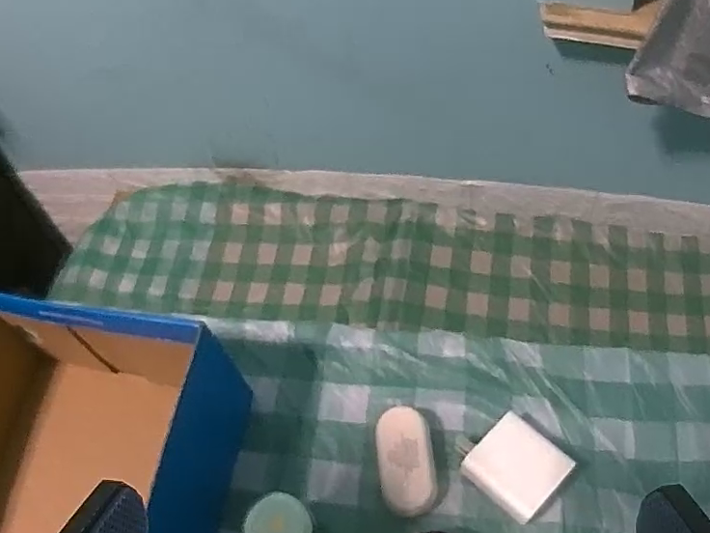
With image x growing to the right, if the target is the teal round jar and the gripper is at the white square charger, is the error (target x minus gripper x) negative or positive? negative
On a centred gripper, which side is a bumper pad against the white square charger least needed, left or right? left
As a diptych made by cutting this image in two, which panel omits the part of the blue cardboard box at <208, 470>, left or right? right
